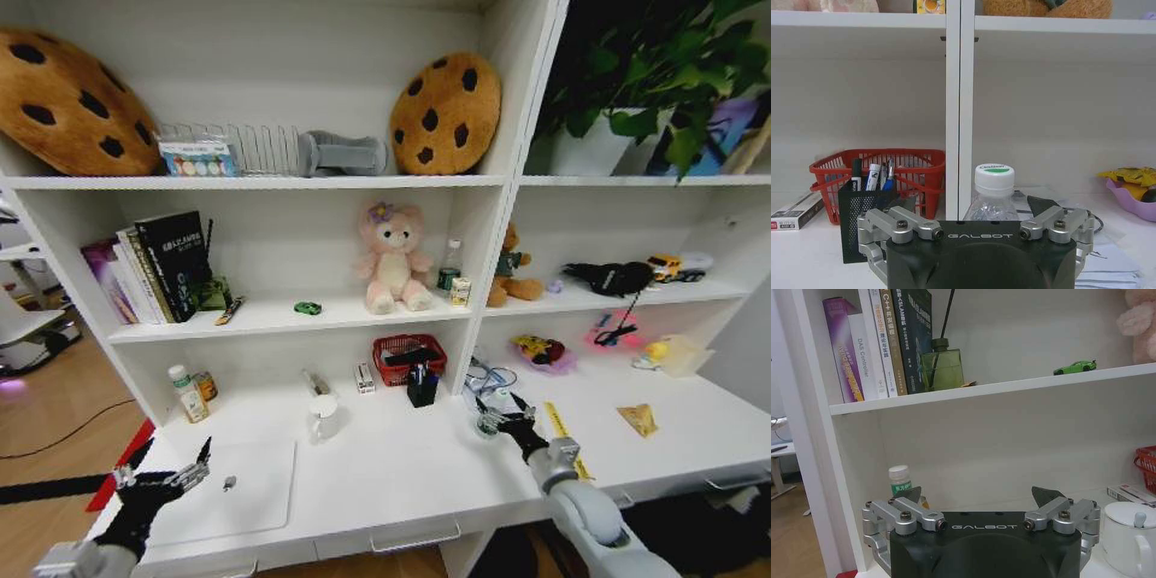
depth margin the point at 911,123 over the point at 956,74	10 inches
the red basket @ 900,175 range from camera	16 inches
estimated depth of the point at 854,37	14 inches
deeper object, the point at 802,88 vs the point at 862,34	the point at 802,88
the point at 955,140 camera range	14 inches
the point at 954,201 depth estimate	14 inches
